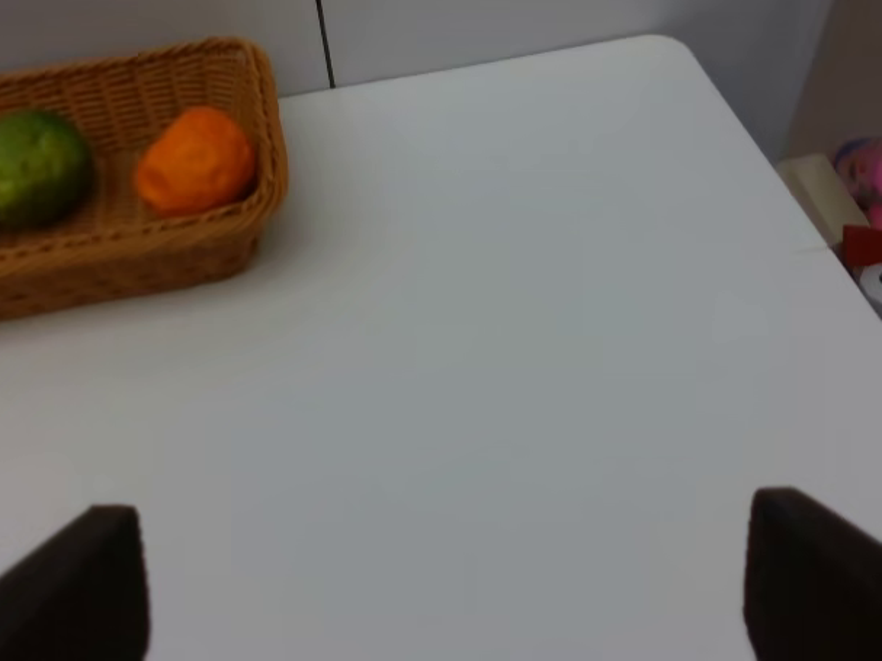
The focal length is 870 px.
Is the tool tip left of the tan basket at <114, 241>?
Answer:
Nope
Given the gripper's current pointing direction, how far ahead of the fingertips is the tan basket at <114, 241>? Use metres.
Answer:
0.365 metres forward.
